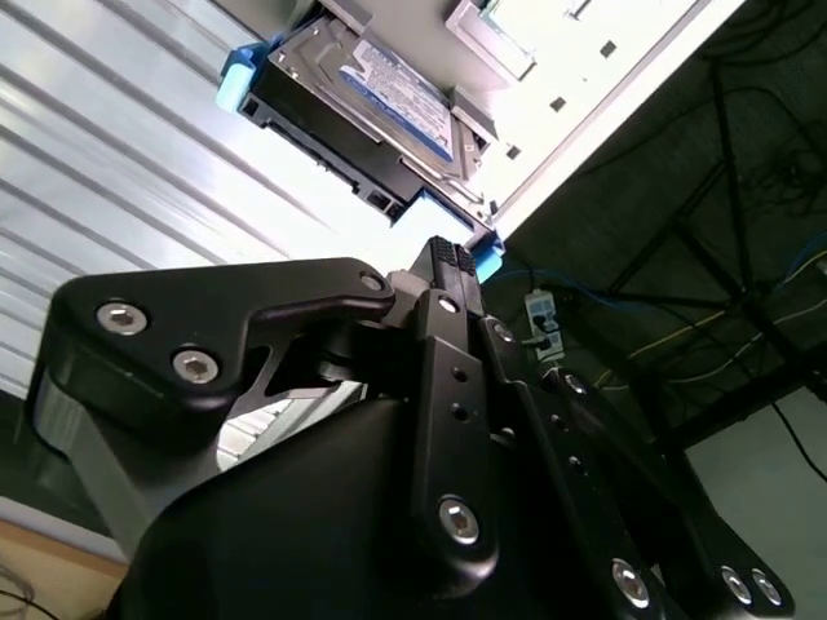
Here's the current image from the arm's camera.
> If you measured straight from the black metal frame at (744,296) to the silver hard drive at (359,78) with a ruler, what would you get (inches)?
38.7
